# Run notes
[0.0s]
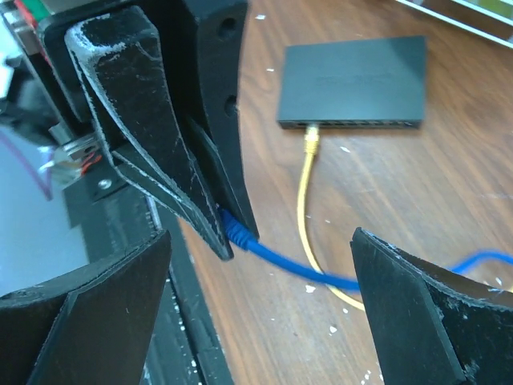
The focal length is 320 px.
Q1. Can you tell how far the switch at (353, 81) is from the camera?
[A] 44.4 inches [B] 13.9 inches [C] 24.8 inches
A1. B

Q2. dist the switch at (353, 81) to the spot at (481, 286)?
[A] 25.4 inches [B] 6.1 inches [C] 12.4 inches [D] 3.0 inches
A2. C

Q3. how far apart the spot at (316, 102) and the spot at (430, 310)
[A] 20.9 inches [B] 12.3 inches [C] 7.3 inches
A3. B

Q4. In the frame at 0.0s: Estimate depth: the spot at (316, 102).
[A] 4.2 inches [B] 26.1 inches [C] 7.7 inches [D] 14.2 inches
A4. D

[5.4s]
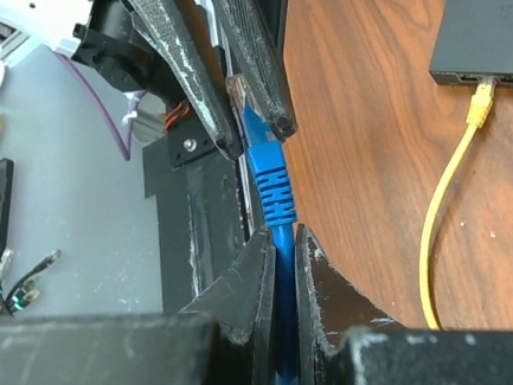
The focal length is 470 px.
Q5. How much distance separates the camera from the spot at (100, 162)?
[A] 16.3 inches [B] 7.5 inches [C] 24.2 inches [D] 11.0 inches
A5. C

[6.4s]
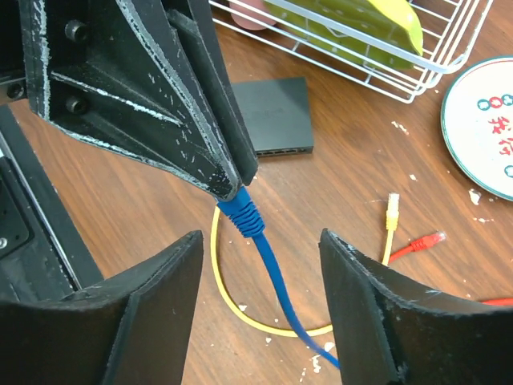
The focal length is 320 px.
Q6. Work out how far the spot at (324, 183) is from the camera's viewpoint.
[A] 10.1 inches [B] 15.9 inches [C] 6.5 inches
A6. B

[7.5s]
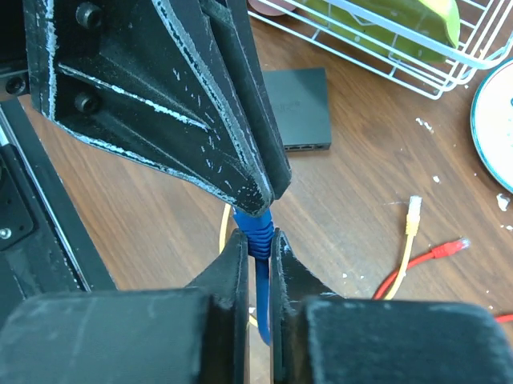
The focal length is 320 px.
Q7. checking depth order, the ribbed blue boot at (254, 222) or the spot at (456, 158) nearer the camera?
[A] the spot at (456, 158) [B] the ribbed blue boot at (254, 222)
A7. B

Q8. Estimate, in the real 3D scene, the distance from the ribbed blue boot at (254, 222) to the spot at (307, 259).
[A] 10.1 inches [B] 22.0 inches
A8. A

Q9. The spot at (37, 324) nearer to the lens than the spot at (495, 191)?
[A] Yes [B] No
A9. A

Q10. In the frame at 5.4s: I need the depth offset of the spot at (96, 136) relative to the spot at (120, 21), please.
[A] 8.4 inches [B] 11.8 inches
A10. A

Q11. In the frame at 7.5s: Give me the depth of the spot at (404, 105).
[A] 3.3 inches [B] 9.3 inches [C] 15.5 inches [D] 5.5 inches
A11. C

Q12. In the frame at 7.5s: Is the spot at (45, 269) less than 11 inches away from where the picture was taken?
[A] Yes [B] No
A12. B

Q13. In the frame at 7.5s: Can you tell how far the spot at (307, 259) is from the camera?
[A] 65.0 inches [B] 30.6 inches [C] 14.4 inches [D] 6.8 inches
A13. C

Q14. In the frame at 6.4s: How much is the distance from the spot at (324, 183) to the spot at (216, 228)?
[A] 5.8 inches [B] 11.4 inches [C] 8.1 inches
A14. A

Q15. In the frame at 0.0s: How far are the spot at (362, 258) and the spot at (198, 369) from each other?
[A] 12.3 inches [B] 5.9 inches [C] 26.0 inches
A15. A

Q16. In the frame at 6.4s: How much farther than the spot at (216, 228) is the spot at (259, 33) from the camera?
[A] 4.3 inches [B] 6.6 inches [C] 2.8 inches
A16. C

